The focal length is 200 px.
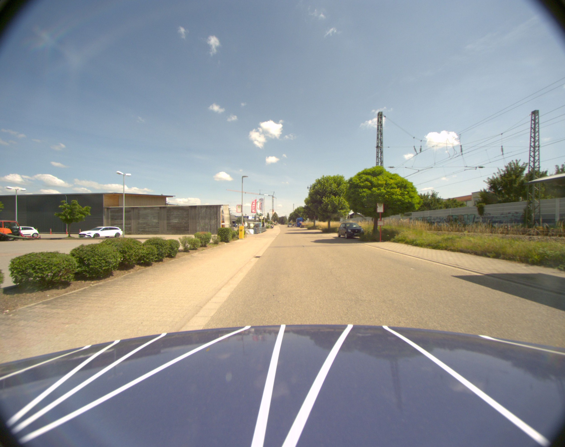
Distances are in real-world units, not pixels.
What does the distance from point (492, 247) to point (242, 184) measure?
1821 centimetres

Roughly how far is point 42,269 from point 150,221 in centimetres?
3579

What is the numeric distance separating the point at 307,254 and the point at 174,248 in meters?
6.33

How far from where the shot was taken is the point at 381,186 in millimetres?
14351

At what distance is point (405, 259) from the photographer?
28.8 ft

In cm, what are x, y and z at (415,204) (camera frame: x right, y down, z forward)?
(938, -151, 1409)

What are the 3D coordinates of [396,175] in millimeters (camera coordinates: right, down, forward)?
(8702, -3835, 15265)

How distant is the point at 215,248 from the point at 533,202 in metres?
31.2

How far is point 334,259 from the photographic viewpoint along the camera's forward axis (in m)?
9.10

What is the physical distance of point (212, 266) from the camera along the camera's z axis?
784cm

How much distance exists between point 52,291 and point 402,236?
54.0ft

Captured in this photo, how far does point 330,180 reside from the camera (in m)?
31.0

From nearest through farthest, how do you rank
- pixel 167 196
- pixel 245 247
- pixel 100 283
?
pixel 100 283 < pixel 245 247 < pixel 167 196

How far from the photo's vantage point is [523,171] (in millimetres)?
25552

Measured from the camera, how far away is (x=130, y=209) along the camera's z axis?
35129mm

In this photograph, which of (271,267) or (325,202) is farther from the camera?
(325,202)

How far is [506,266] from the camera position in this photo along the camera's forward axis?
22.3 ft

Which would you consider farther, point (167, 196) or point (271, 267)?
point (167, 196)

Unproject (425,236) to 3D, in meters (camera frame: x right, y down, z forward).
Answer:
(9.14, 0.71, 12.81)

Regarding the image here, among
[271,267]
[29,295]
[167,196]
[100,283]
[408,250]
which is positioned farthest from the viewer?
[167,196]

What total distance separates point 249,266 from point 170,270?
9.24ft

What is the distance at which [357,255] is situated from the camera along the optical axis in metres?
10.1
